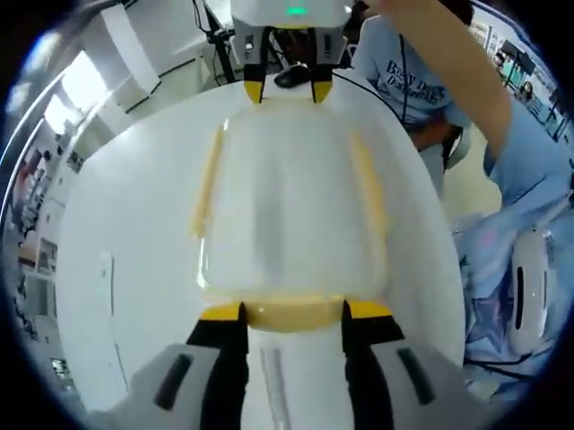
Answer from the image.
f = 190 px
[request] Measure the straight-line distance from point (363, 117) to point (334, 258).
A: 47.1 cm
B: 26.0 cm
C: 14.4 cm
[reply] B
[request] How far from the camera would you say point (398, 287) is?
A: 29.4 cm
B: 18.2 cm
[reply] B
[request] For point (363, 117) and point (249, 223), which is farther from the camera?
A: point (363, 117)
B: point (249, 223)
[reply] A
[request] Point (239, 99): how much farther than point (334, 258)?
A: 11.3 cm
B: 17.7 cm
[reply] B
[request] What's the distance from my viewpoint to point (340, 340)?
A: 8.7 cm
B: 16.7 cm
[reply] B
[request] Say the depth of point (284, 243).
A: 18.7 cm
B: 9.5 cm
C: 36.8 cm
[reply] A
